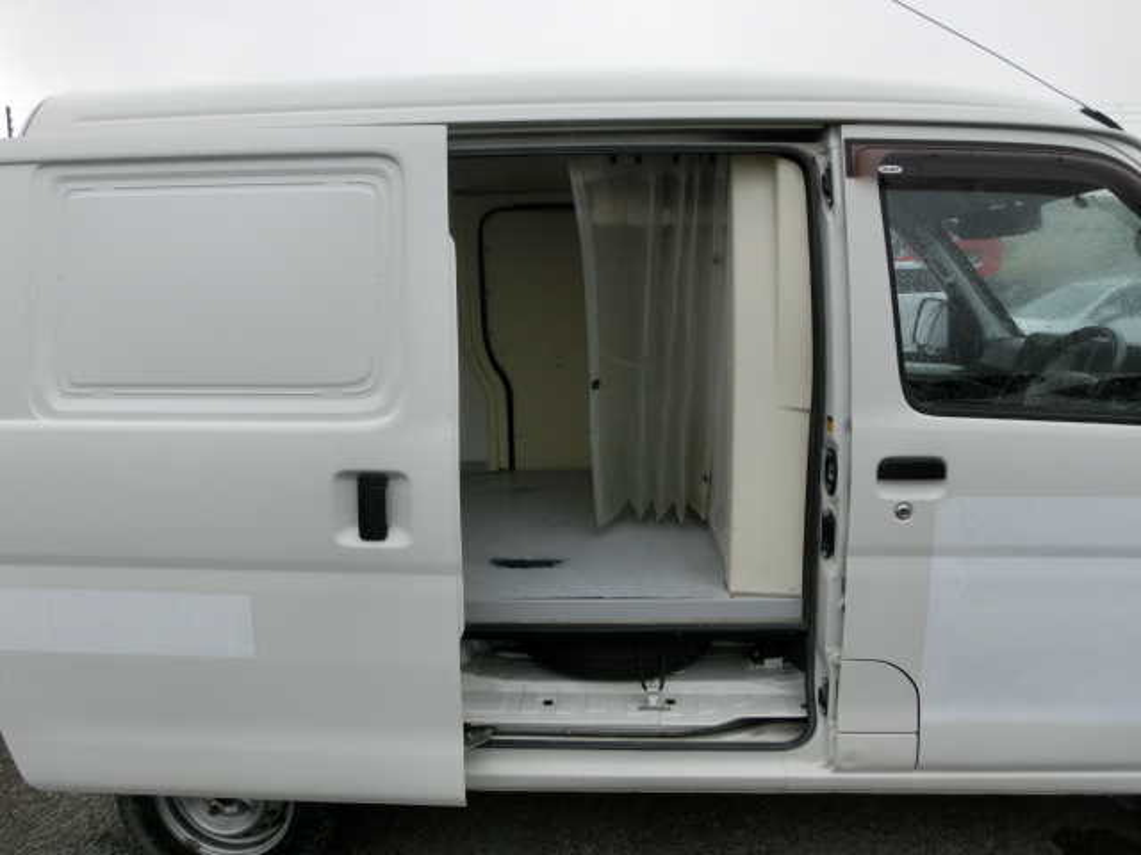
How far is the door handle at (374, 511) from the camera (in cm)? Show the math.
Opposite edges: (372, 472), (372, 541)
Actual size: about 13.9 cm
Apparent size = 541 - 472 = 69 px
Focal length: about 790 px
Depth = focal length * actual size / apparent size = 790 * 13.9 / 69 = 159.1 cm
